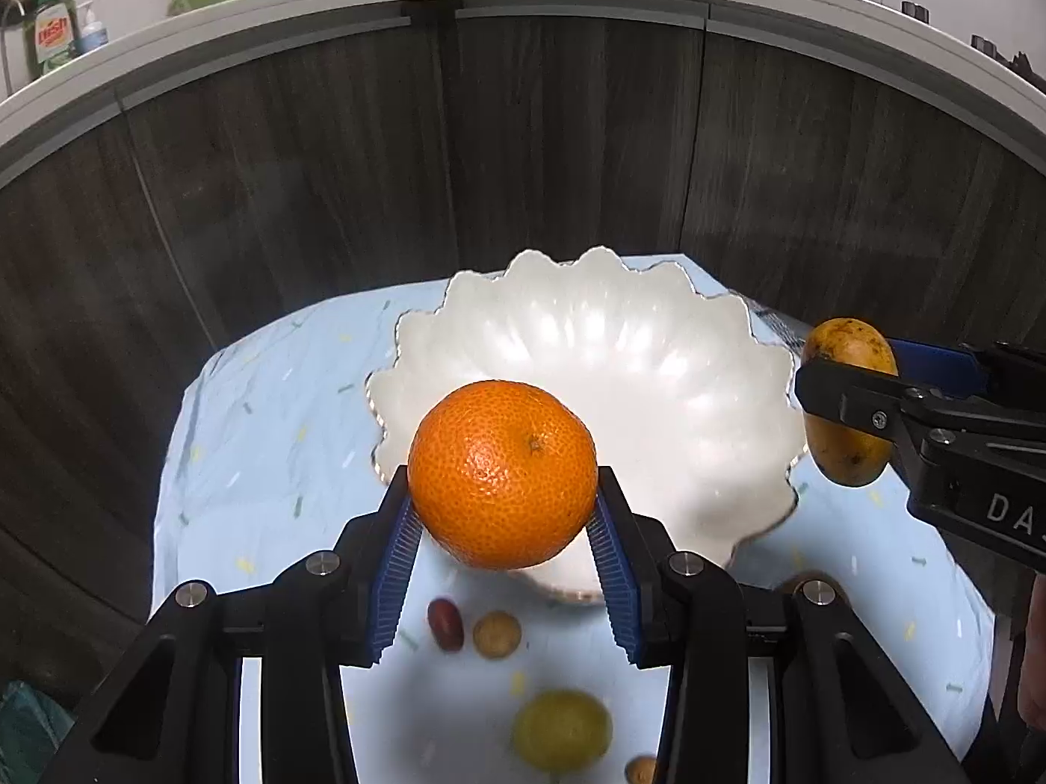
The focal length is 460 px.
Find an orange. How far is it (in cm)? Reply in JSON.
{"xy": [502, 464], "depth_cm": 9.0}
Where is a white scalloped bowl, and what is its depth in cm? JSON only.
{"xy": [668, 376], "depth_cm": 34.8}
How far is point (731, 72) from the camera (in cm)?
35.5
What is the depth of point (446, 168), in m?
0.679
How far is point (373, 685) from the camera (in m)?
0.199
